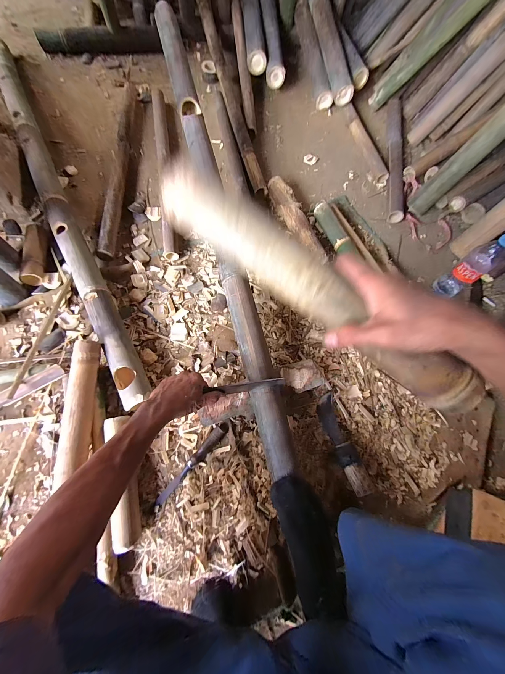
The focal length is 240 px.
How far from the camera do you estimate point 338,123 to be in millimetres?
1005

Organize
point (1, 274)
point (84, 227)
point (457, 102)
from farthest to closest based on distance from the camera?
point (457, 102) > point (84, 227) > point (1, 274)

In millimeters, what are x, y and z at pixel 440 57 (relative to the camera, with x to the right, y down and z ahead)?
(724, -1075, 933)

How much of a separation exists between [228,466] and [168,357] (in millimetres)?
320

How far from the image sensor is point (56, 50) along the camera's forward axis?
1052 mm

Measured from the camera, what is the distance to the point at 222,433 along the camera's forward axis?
58.4 centimetres

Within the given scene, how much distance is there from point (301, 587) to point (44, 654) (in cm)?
38.9

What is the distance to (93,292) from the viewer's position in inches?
25.04

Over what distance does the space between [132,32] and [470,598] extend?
1.914 m

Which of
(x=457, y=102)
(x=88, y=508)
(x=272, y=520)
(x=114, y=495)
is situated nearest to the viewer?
(x=88, y=508)

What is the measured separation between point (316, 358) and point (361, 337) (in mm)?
443

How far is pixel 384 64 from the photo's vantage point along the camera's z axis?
1.091m

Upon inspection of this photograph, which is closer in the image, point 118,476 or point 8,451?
point 118,476

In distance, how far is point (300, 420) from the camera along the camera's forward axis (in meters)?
0.624

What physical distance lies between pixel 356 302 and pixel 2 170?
3.589 feet

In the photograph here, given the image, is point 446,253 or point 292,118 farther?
point 292,118

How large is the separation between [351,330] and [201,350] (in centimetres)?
48.3

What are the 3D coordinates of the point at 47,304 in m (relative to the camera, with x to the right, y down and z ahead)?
(-0.597, -0.094, 0.704)

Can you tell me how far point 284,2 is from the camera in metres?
1.094

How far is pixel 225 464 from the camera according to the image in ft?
1.896

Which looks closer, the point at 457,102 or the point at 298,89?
the point at 457,102

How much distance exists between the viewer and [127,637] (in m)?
0.324

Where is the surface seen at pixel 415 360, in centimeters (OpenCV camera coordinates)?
(17.4, 2.5, 25.8)
